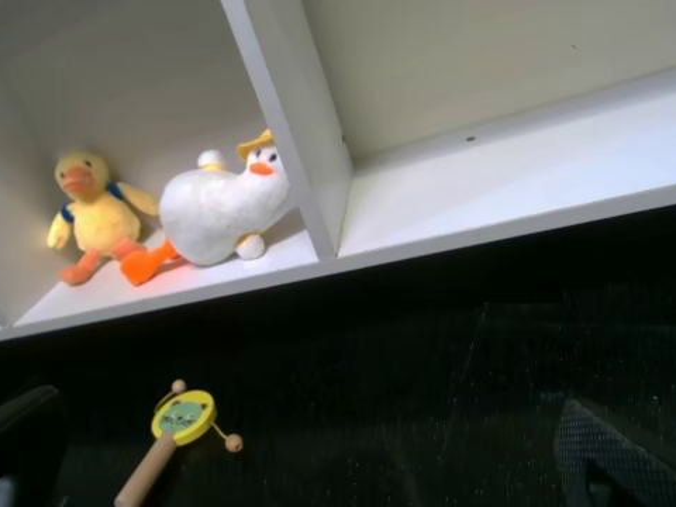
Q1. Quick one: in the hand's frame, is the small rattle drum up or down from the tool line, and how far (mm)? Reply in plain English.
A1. Around 203 mm down, I think.

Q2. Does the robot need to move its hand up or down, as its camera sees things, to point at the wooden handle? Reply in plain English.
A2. I'd say down.

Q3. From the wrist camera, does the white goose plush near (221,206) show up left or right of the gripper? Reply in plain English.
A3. It's left for the white goose plush near (221,206).

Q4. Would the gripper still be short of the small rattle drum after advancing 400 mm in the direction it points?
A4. Nope.

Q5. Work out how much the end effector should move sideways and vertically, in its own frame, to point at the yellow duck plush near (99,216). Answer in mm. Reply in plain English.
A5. Move 193 mm left and 107 mm down.

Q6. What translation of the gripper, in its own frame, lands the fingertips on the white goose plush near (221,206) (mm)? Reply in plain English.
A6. The gripper should go 53 mm left, 55 mm down and 247 mm forward.

